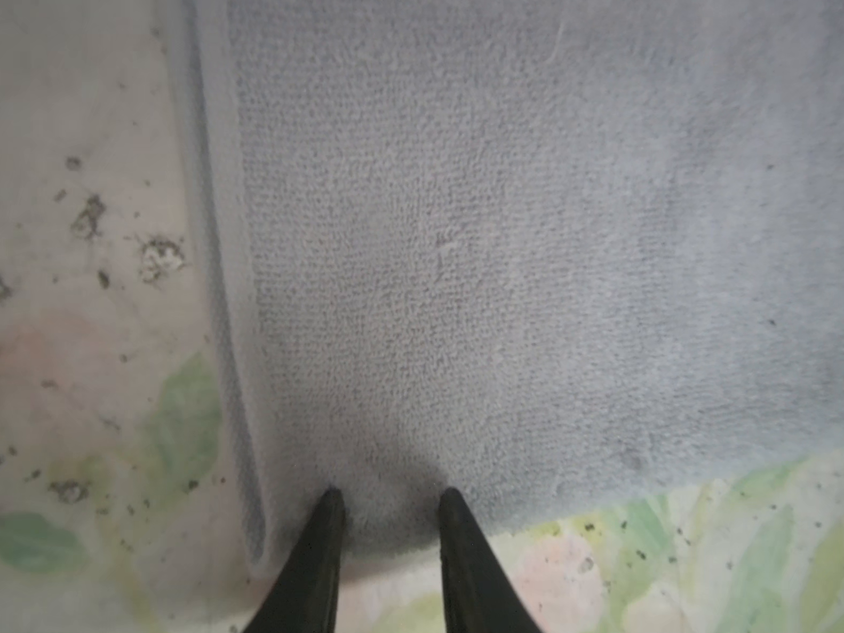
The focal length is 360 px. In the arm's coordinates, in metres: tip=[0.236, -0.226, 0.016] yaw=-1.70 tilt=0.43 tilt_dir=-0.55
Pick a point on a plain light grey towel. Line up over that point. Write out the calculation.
Plain light grey towel: at (557, 228)
Where the gripper would land: (386, 502)
Error right in the picture ≈ 0.040 m
Error up in the picture ≈ 0.070 m
Picture right, in the arm's axes = (cos(yaw), sin(yaw)) = (cos(-1.70), sin(-1.70)) = (-0.129, -0.992)
Picture up, in the arm's axes = (-sin(yaw), cos(yaw)) = (0.992, -0.129)
Move = error right · picture right + error up · picture up = 0.040 · (-0.129, -0.992) + 0.070 · (0.992, -0.129) = (0.064, -0.049) m
Target = tip + move = (0.236, -0.226) + (0.064, -0.049) = (0.300, -0.275) m
Length of the move = √(0.064² + (-0.049)²) = 0.081 m
Lined up already (within 0.02 m)? 0.081 ≥ 0.02, so no
